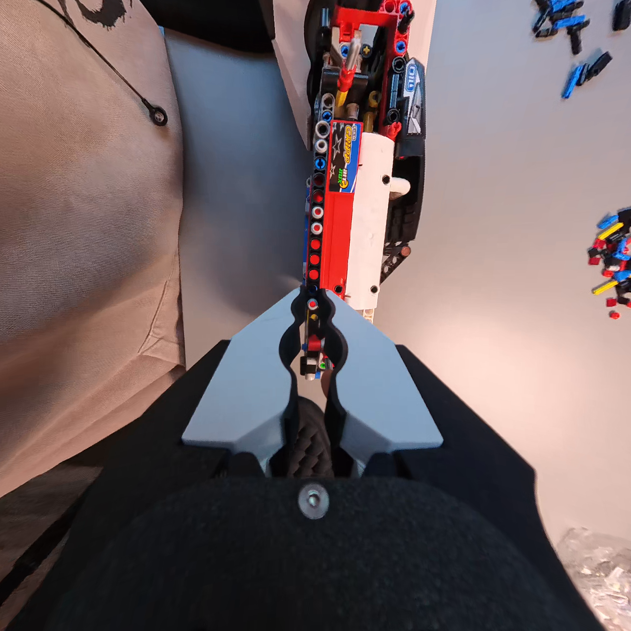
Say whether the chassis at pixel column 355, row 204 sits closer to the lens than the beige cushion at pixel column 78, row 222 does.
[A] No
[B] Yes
B
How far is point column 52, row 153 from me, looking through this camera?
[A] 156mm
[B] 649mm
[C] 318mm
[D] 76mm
A
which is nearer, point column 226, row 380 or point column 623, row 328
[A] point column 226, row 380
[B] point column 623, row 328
A
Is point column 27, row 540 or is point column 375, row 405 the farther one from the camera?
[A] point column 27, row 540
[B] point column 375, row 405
A
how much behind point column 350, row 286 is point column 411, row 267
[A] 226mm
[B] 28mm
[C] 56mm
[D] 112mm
D
